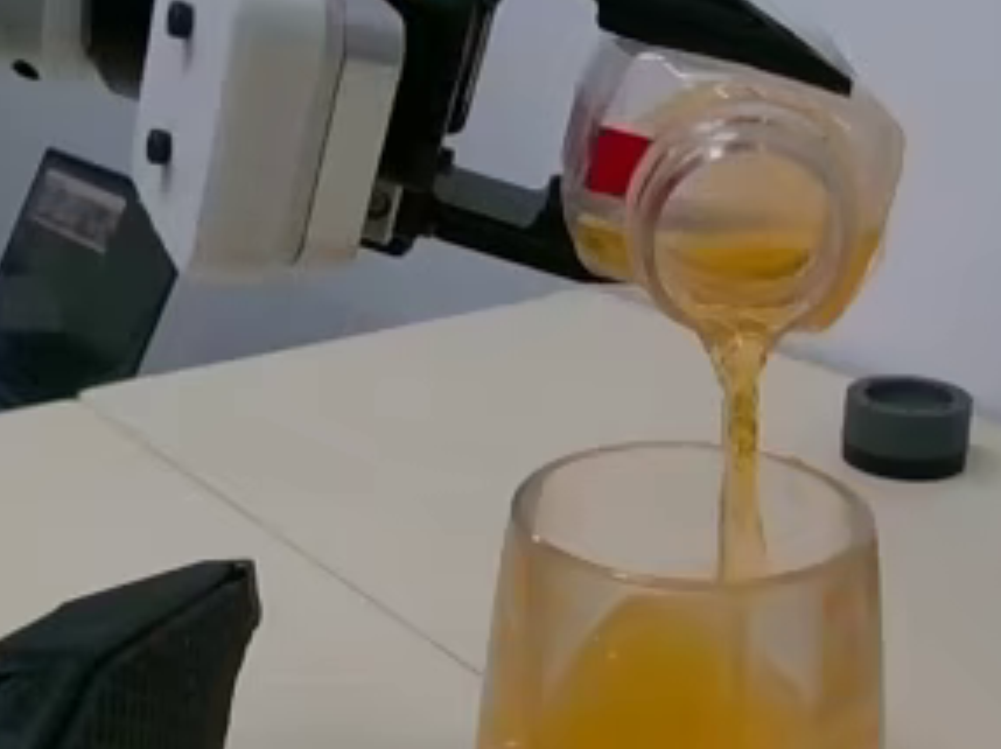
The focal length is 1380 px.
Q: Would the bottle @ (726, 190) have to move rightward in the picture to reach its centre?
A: no
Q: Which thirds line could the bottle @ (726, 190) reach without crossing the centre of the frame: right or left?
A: right
